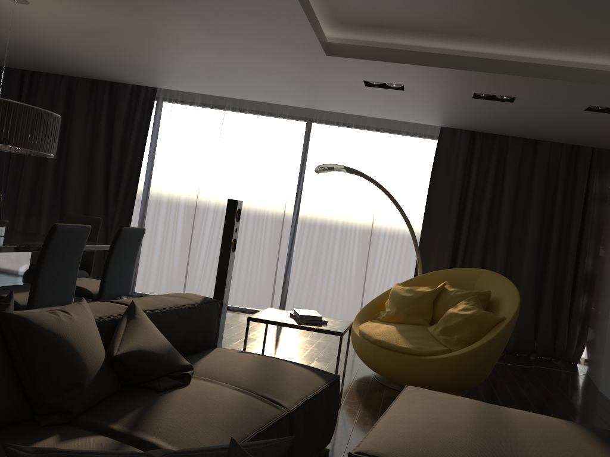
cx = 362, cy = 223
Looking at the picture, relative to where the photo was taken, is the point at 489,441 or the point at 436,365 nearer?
the point at 489,441

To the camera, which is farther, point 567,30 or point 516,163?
point 516,163

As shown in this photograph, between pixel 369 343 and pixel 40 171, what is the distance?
477 centimetres

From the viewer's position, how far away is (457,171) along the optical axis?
6.04 m

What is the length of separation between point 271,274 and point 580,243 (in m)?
3.68

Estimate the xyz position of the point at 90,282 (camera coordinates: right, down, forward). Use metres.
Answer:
(-2.11, 0.46, 4.06)

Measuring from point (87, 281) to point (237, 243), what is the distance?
2.49 meters

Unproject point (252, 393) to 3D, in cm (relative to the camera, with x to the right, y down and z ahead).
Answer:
(-48, 74, 227)

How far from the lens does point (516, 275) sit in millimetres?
6121

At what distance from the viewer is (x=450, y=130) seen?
20.0ft

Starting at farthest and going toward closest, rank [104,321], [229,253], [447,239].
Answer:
1. [447,239]
2. [229,253]
3. [104,321]

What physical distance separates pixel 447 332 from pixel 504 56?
2.18m

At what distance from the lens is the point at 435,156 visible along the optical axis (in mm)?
6069

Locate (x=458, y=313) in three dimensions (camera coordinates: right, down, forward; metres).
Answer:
(0.74, 0.70, 4.05)

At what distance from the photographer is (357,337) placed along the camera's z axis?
4.37 m

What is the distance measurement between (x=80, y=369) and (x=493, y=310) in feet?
10.7

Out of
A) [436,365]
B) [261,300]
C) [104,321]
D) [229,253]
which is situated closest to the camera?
[104,321]

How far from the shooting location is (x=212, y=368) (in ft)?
8.07

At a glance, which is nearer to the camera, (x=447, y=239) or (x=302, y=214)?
(x=447, y=239)

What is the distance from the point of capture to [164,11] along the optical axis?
3640 mm

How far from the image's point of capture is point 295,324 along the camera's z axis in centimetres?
318

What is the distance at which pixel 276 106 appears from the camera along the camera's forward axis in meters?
6.48

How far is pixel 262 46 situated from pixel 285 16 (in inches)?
28.2
